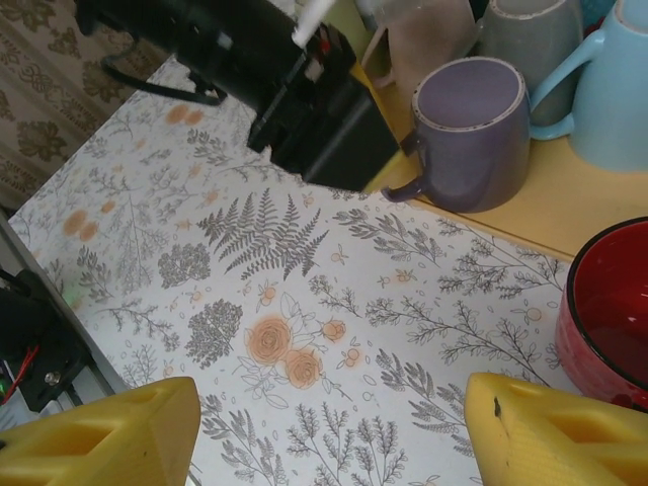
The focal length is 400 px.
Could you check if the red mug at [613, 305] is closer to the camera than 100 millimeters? Nope
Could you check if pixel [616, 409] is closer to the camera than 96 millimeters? Yep
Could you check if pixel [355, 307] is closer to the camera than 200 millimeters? Nope
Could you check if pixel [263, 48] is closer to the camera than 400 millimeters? Yep
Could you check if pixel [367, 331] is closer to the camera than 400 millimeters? Yep
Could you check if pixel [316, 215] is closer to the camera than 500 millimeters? Yep
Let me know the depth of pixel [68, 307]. 444 millimeters
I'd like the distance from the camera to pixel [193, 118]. 540 millimeters
